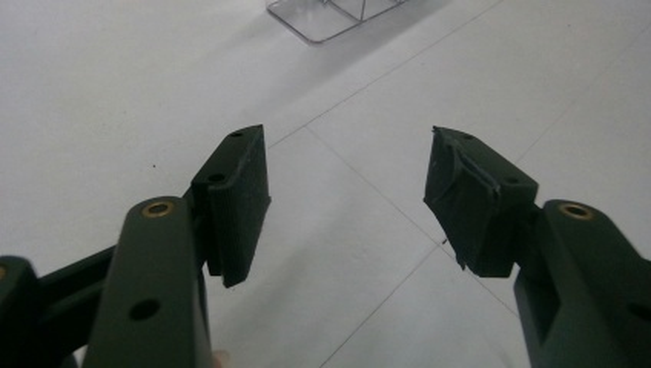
checking depth order, the spot at pixel 185,89 or the spot at pixel 421,275 nearer the camera?
=> The spot at pixel 421,275, it seems.
checking depth order, the spot at pixel 2,200 or the spot at pixel 459,100 nearer the camera?
=> The spot at pixel 2,200, it seems.
what is distance of the spot at pixel 350,137 to the camera
In inches, please. No need to be exact.
=> Roughly 7 in from the viewpoint.
